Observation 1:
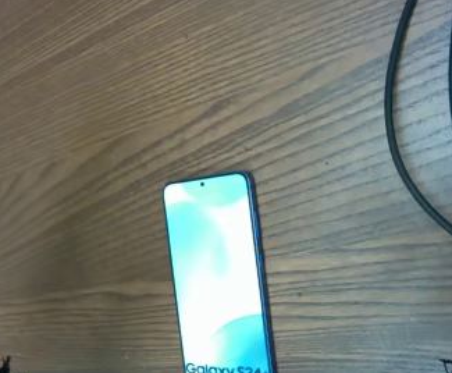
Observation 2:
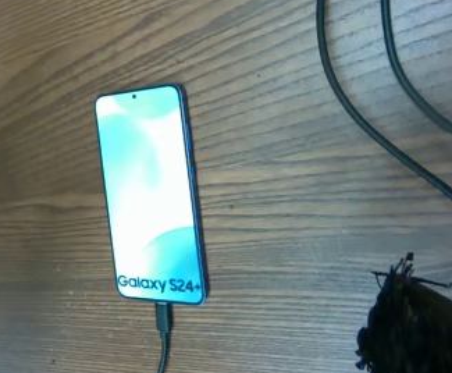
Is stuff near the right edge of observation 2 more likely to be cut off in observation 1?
yes
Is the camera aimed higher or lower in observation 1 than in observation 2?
higher
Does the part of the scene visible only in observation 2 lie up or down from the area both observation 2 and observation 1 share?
down
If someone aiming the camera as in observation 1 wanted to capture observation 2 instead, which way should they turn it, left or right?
right
